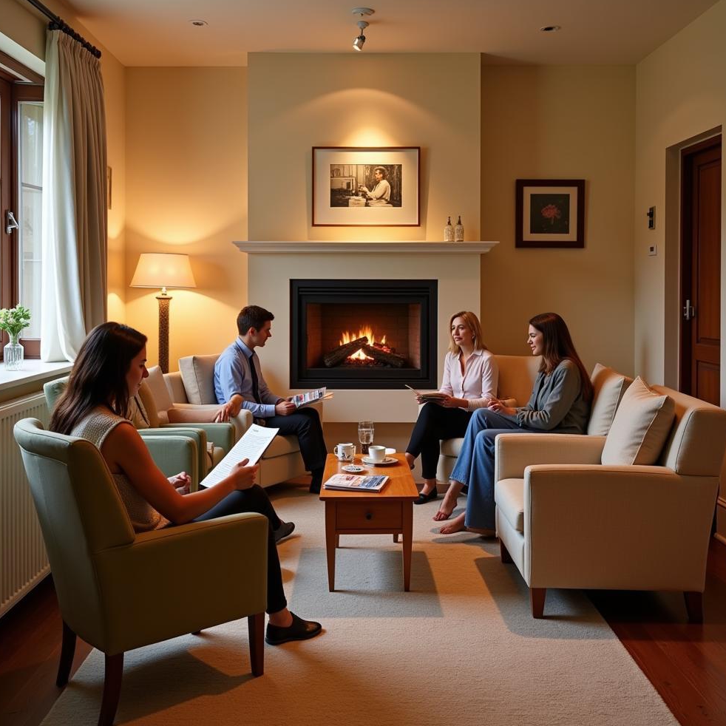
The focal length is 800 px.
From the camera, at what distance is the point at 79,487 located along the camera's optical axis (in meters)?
2.15

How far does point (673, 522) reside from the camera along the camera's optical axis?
9.91ft

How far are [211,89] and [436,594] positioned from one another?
393cm

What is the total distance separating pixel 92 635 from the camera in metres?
2.32

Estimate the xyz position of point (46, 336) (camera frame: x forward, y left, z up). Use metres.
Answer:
(4.15, 1.64, 0.14)

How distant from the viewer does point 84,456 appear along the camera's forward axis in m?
2.13

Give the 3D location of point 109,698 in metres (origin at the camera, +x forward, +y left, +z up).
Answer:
(2.28, 0.72, -0.95)

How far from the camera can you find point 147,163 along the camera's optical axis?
5644 millimetres

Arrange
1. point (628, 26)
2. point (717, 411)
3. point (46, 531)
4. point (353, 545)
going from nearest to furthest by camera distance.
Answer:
1. point (46, 531)
2. point (717, 411)
3. point (353, 545)
4. point (628, 26)

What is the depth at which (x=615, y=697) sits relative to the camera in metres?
2.47

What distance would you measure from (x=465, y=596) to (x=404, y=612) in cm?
31

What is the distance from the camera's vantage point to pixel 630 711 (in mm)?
2389

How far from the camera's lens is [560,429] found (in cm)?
400

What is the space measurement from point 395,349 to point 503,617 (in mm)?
2820

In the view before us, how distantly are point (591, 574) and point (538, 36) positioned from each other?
3.39m

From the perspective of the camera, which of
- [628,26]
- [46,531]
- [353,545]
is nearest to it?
[46,531]

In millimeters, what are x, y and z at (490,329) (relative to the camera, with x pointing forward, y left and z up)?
(5700, -906, 239)

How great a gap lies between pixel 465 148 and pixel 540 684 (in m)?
3.74

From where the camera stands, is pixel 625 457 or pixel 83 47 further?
pixel 83 47

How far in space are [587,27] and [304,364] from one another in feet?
9.00

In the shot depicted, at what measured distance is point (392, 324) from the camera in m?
5.68

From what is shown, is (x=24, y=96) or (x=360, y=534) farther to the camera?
(x=24, y=96)

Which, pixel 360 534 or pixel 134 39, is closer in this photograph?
pixel 360 534
